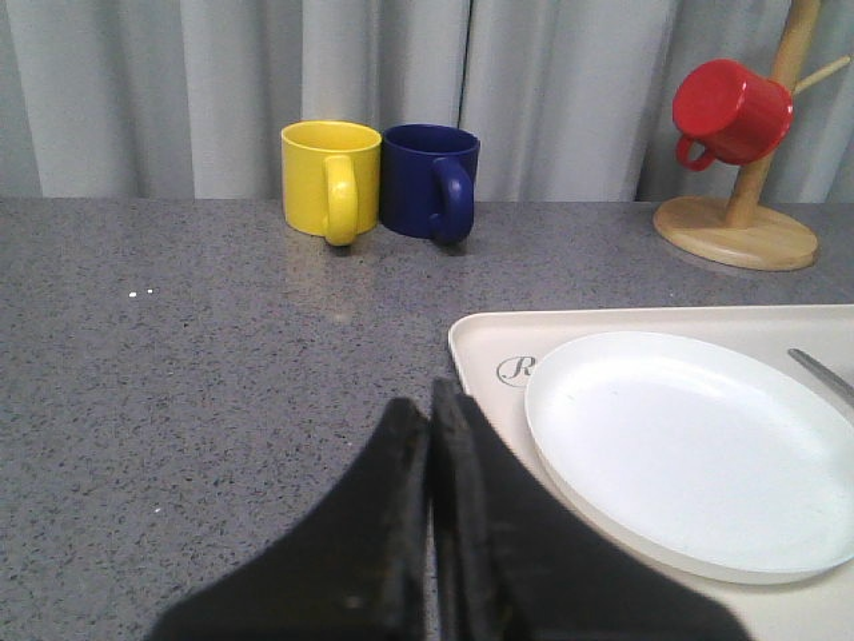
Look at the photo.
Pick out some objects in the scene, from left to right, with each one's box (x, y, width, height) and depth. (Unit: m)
- yellow mug: [282, 120, 100, 126]; 0.539 m
- dark blue mug: [380, 124, 100, 120]; 0.560 m
- beige tray: [448, 304, 406, 337]; 0.442 m
- white plate: [526, 331, 328, 253]; 0.366 m
- wooden mug rack: [654, 0, 167, 271]; 0.633 m
- red mug: [673, 59, 120, 112]; 0.517 m

